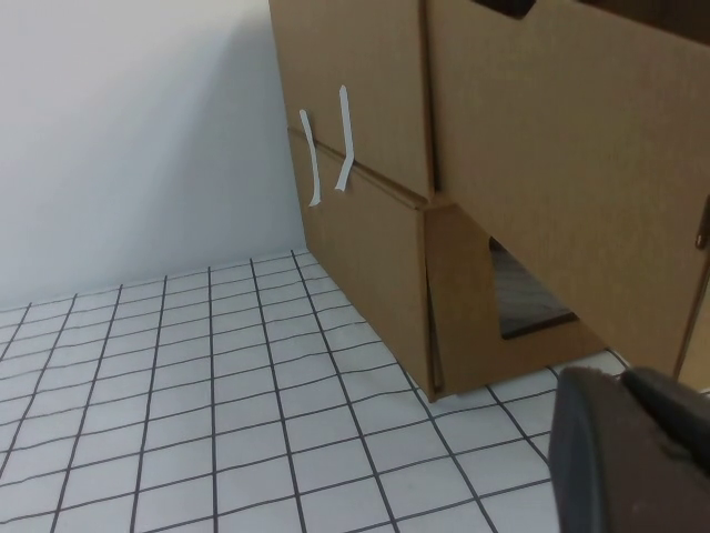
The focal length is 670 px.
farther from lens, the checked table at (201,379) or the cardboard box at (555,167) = the checked table
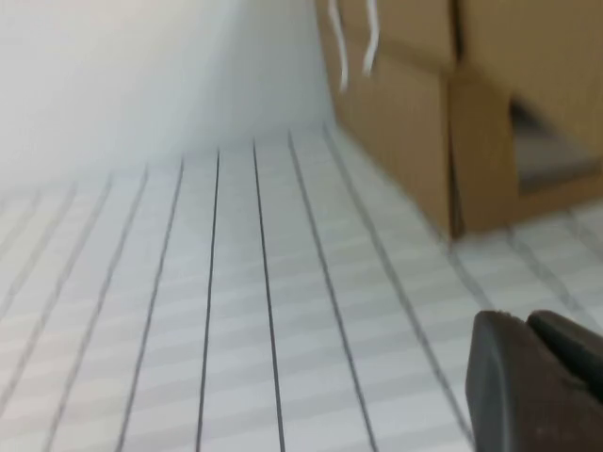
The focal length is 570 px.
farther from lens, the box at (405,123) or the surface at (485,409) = the box at (405,123)
